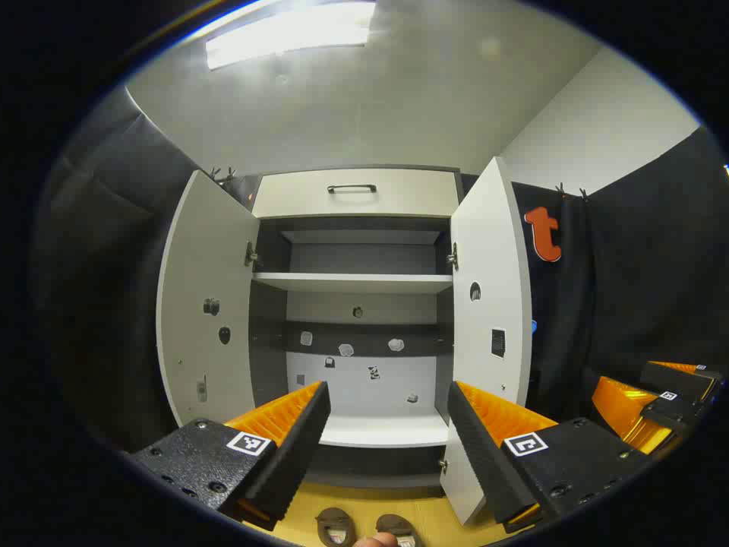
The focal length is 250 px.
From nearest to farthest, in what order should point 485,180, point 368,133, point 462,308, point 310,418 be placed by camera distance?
point 310,418 → point 485,180 → point 462,308 → point 368,133

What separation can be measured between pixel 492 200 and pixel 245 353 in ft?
1.917

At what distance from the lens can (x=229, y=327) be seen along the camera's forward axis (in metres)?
0.435

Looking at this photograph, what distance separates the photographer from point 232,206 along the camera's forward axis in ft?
1.424

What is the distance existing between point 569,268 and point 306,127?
206.5cm

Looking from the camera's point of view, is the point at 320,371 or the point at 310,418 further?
the point at 320,371

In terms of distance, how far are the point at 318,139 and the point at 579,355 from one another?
2.369 metres

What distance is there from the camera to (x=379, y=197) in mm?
524

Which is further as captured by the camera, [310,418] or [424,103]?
[424,103]

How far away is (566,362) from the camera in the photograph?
559 millimetres

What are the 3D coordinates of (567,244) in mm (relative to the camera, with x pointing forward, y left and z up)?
(650, -731, 126)

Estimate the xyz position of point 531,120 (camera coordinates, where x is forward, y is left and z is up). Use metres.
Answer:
(1.248, -1.310, 1.459)

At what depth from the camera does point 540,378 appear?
57.9 cm

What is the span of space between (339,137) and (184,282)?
6.528 feet

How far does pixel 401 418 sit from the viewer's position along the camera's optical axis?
23.85 inches

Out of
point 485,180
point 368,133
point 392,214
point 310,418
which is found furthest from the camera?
point 368,133

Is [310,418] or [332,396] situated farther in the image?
[332,396]

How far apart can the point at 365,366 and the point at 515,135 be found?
2265 millimetres

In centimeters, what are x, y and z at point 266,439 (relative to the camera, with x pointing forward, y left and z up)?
(6.7, 4.0, -7.1)

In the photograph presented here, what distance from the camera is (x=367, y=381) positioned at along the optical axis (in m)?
0.716

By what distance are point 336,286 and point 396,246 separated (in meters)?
0.282

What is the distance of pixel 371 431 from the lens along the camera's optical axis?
0.515 meters

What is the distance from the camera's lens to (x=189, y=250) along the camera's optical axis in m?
0.320
